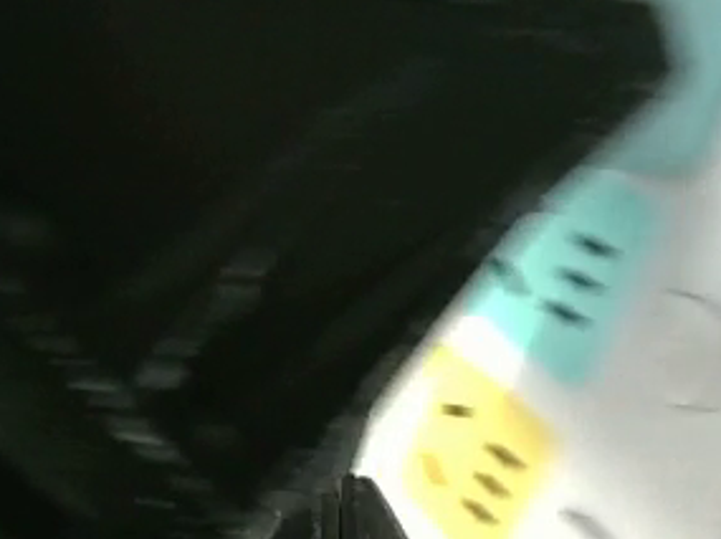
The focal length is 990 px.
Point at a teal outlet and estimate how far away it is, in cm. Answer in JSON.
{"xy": [557, 287], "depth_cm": 16.4}
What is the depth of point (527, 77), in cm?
11.0
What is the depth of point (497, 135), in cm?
11.1
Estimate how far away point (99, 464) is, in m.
0.091
